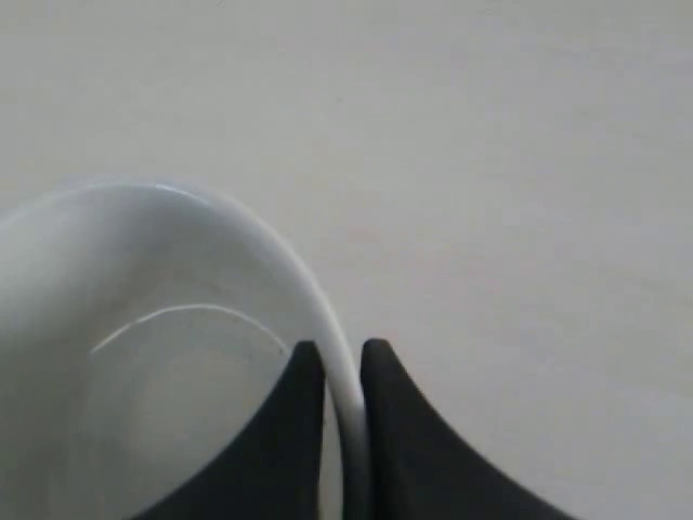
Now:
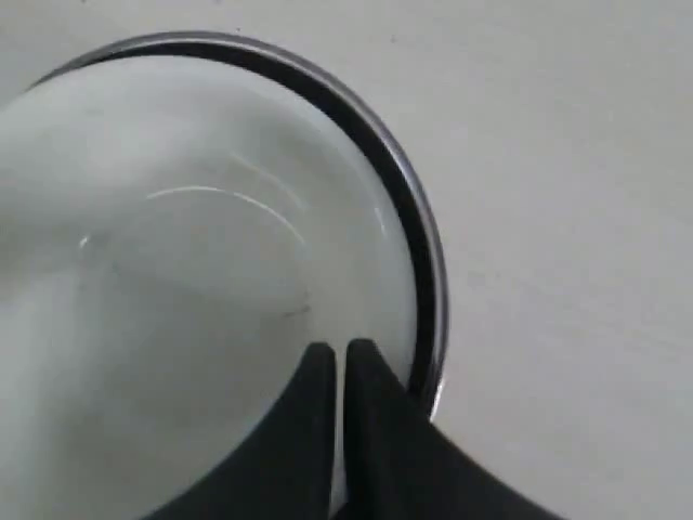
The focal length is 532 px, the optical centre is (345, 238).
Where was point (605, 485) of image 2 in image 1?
out of view
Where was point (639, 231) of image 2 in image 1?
[566, 385]
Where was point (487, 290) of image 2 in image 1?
hidden
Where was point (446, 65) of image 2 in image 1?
[377, 270]
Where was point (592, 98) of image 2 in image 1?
[499, 276]
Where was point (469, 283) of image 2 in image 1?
hidden
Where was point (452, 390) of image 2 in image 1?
out of view
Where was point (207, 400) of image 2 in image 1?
out of view
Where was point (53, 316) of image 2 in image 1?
out of view
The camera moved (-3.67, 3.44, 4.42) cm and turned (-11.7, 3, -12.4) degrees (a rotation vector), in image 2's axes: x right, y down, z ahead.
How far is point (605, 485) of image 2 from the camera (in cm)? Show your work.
Same point in image 1: out of view, so can't triangulate
Estimated depth ≈ 18.3 cm
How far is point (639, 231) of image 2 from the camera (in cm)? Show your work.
Same point in image 1: (566, 385)
Lens distortion: small
Corrected for the turn = (566, 385) rotated by (11.7, -3, 12.4) degrees = (503, 310)
Parallax in x = 503 - 639 = -136 px
Pixels from centre = 503 - 345 = 158 px
Depth = (focal length * move right - pixels from centre * move ahead) / parallax = (532 * (-3.67) - 158 * 4.42) / (-136) = (-1952.44 - 698.36) / (-136) = -2650.8 / (-136) = 19.5 cm
